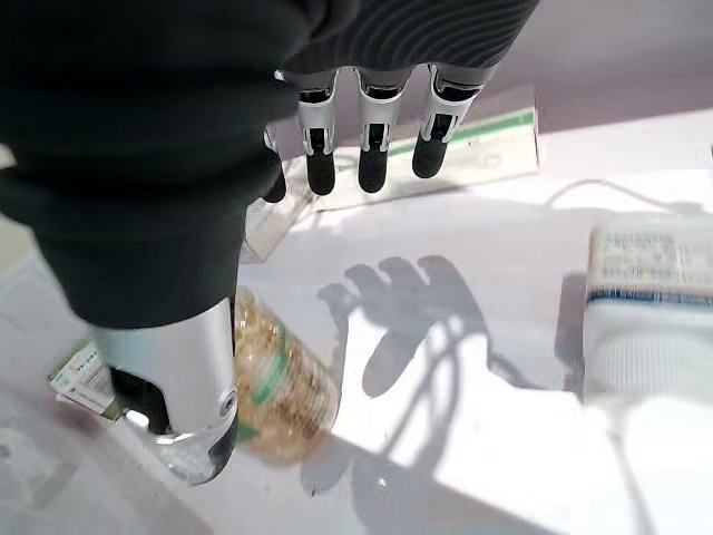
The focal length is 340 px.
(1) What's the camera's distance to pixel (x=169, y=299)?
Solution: 6.0 cm
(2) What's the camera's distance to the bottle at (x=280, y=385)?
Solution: 14.6 cm
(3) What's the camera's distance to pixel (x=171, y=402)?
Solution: 7.1 cm
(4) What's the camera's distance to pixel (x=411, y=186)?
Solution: 25.0 cm
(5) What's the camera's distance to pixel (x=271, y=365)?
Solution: 14.2 cm
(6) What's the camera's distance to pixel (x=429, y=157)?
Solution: 13.4 cm
